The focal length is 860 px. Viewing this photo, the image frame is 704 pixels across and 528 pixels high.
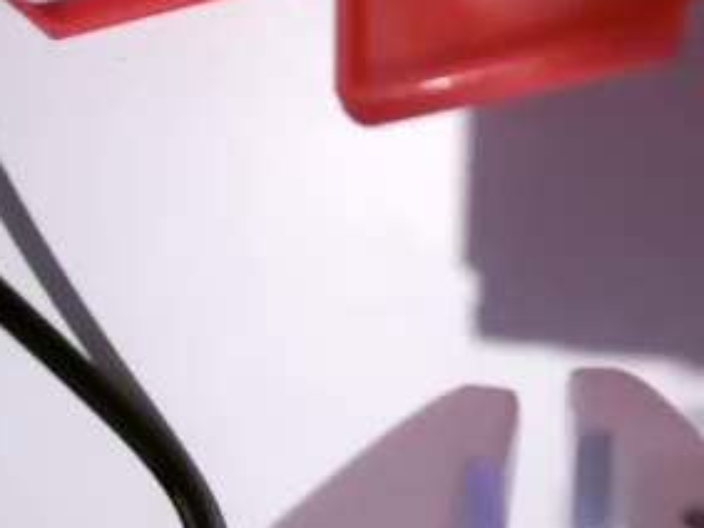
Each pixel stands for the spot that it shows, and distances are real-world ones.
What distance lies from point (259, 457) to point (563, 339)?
48mm

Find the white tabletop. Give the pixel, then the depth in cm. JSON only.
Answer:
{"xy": [292, 237], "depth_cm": 11.1}

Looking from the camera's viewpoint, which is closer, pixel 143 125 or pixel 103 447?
pixel 143 125

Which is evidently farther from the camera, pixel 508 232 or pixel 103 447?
pixel 103 447

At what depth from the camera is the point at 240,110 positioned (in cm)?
10.6

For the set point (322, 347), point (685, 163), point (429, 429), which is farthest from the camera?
point (322, 347)

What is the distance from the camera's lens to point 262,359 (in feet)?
0.393

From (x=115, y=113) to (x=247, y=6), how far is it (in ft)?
0.072

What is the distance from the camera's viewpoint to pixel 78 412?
13.2 centimetres

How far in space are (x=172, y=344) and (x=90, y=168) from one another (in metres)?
0.026

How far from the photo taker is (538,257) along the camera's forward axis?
0.104 meters

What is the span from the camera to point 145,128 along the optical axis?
110 millimetres

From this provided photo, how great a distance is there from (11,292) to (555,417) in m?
0.071

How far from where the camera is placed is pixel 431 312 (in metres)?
0.111

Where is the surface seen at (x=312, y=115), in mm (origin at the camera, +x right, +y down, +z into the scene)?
(-5, -17, 104)

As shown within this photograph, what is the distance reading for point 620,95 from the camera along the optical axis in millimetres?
94

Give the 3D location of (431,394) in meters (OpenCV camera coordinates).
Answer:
(0.011, 0.018, 0.116)

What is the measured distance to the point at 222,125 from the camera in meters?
0.107

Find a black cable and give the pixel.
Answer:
[43,325]
